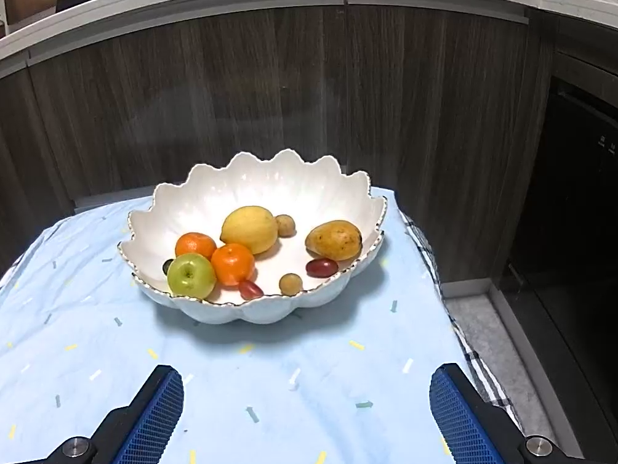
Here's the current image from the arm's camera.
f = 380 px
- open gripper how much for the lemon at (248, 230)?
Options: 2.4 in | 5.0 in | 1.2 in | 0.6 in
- 2.4 in
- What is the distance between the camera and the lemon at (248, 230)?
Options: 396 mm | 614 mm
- 396 mm
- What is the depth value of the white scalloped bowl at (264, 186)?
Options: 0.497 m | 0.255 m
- 0.497 m
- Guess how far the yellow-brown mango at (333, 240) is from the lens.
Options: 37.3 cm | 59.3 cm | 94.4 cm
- 37.3 cm
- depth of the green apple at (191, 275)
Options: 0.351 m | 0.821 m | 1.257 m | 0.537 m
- 0.351 m
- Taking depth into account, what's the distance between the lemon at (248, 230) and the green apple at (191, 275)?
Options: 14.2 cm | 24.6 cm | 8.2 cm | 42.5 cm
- 8.2 cm
